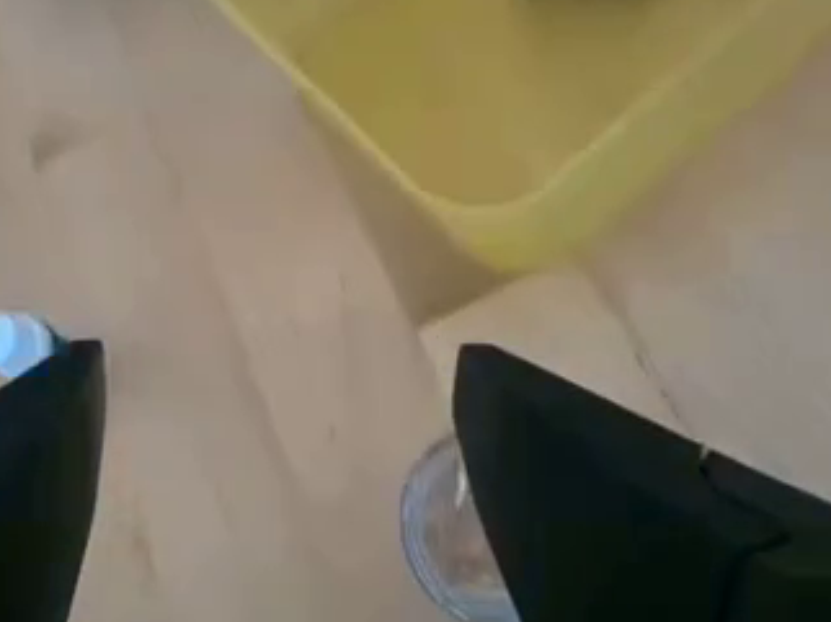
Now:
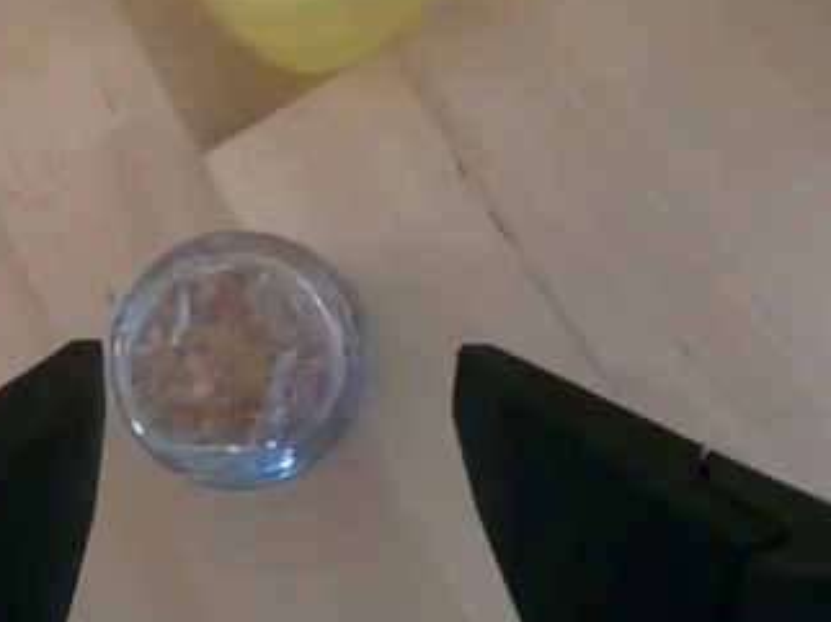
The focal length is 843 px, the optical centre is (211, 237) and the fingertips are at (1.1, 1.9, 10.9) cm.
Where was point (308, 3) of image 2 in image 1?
[504, 216]
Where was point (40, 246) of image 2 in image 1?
[278, 394]
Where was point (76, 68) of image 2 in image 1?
[319, 258]
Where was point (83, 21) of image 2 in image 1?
[328, 226]
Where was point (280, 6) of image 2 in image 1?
[481, 217]
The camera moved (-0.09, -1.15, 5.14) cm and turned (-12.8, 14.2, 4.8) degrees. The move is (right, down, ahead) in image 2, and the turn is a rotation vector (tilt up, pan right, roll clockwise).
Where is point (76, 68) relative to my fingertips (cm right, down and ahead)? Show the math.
Same point in image 1: (319, 258)
Lens distortion: small
Corrected for the turn = (319, 258) rotated by (12.8, -14.2, -4.8) degrees = (102, 66)
Parallax in x = 102 - 76 = 26 px
Pixels from centre = 102 - 211 = -109 px
Depth = (focal length * move right - pixels from centre * move ahead) / parallax = (843 * (-0.09) - (-109) * 5.14) / 26 = (-75.87 - (-560.26)) / 26 = 484.39 / 26 = 18.6 cm
Right of the camera = (x - centre x) * depth / focal length = (76 - 211) * 18.6 / 843 = -3.0 cm
Down from the camera = (y - centre y) * depth / focal length = (68 - 237) * 18.6 / 843 = -3.7 cm
Offset = (right, down, depth) - fingertips = (-3.0, -3.7, 18.6) - (1.1, 1.9, 10.9) = (-4.1, -5.6, 7.7) cm
Between the fingers? no
